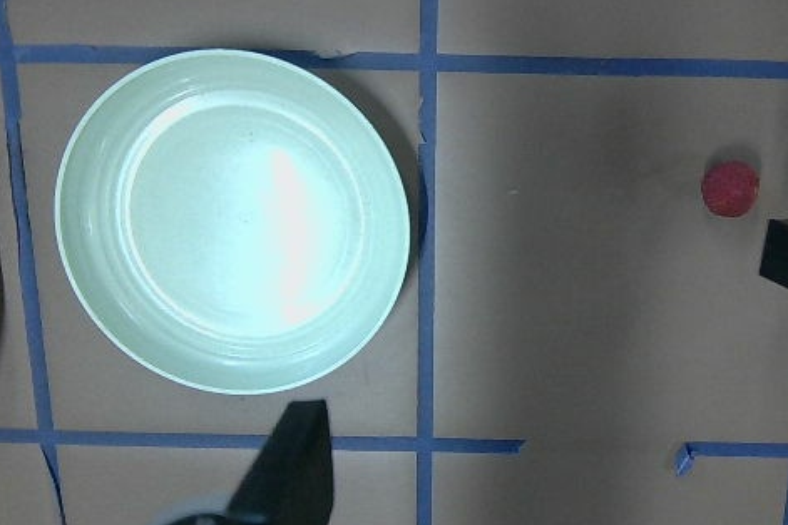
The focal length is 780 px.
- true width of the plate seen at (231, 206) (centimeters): 19.4
